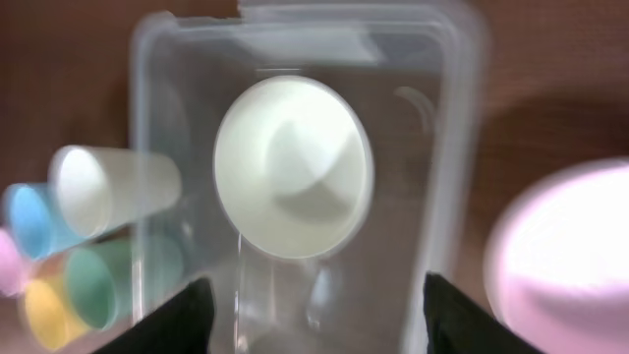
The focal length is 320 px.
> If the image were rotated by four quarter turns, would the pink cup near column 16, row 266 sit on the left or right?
Left
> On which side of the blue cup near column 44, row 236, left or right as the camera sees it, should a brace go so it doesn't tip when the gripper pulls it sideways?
Right
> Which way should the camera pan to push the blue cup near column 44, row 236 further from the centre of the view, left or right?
Right
